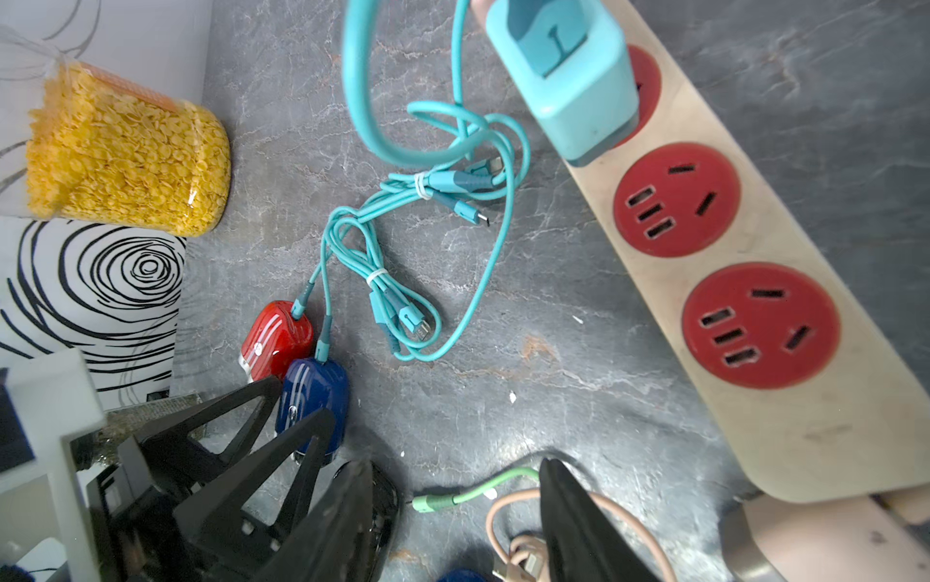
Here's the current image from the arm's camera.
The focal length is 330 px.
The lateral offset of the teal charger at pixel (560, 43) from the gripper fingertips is 24 millimeters to the right.
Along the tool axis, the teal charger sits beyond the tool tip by 31 millimeters.
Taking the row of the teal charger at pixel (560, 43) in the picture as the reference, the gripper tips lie below it.
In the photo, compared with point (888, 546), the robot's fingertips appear higher.
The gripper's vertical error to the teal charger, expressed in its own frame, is 102 millimeters up.
